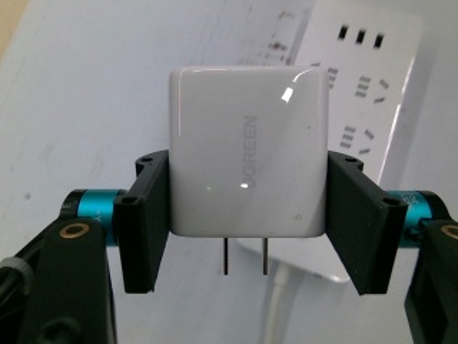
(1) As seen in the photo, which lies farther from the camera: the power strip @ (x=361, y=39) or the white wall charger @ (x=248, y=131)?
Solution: The power strip
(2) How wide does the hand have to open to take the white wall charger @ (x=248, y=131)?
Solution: 4.9 centimetres
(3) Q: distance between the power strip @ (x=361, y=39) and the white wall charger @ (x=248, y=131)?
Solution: 20.9 centimetres
